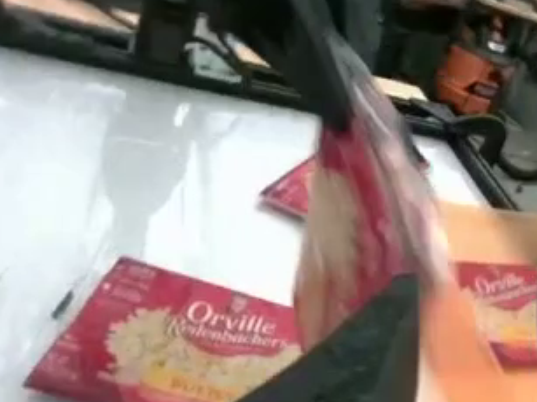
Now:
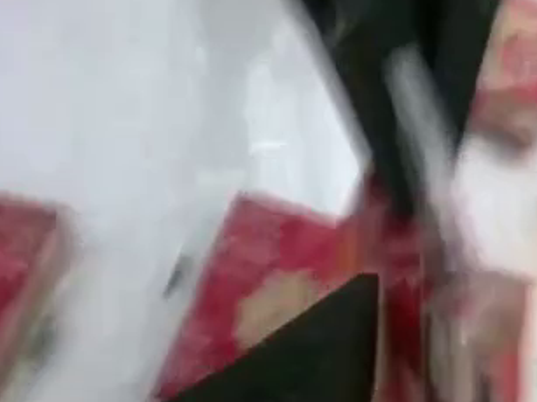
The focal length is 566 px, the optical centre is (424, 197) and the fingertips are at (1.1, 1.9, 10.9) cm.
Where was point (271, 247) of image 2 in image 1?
[143, 291]
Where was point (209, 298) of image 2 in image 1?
[88, 320]
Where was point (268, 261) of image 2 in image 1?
[140, 300]
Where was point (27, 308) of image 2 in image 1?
out of view
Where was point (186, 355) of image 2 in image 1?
[60, 357]
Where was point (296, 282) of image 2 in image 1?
[160, 314]
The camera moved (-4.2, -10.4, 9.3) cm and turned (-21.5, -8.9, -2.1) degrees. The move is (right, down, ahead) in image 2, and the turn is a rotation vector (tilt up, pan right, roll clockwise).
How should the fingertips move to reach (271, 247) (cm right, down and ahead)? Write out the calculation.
Same point in image 1: (143, 291)
Lens distortion: small
With the camera's turn undone = (143, 291) rotated by (21.5, 8.9, 2.1) degrees = (244, 68)
Parallax in y = 68 − 247 = -179 px
Pixels from centre = 68 − 197 = -129 px
Depth = (focal length × move down − pixels from centre × move ahead) / parallax = (566 × (-10.4) − (-129) × 9.3) / (-179) = (-5886.4 − (-1199.7)) / (-179) = -4686.7 / (-179) = 26.2 cm
Right of the camera = (x − centre x) × depth / focal length = (271 − 424) × 26.2 / 566 = -7.1 cm
Down from the camera = (y − centre y) × depth / focal length = (247 − 197) × 26.2 / 566 = 2.3 cm
From the fingertips = (right, down, depth) − fingertips = (-7.1, 2.3, 26.2) − (1.1, 1.9, 10.9) = (-8.2, 0.4, 15.3) cm
If I closed now, would that point be between the fingertips? no
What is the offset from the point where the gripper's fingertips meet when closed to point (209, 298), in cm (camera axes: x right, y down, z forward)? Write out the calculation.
Same point in image 1: (88, 320)
Lens distortion: small
With the camera's turn undone = (88, 320) rotated by (21.5, 8.9, 2.1) degrees = (200, 93)
Parallax in y = 93 − 298 = -205 px
Pixels from centre = 93 − 197 = -104 px
Depth = (focal length × move down − pixels from centre × move ahead) / parallax = (566 × (-10.4) − (-104) × 9.3) / (-205) = (-5886.4 − (-967.2)) / (-205) = -4919.2 / (-205) = 24.0 cm
Right of the camera = (x − centre x) × depth / focal length = (209 − 424) × 24.0 / 566 = -9.1 cm
Down from the camera = (y − centre y) × depth / focal length = (298 − 197) × 24.0 / 566 = 4.3 cm
From the fingertips = (right, down, depth) − fingertips = (-9.1, 4.3, 24.0) − (1.1, 1.9, 10.9) = (-10.2, 2.4, 13.1) cm
If I closed now, would that point be between the fingertips? no
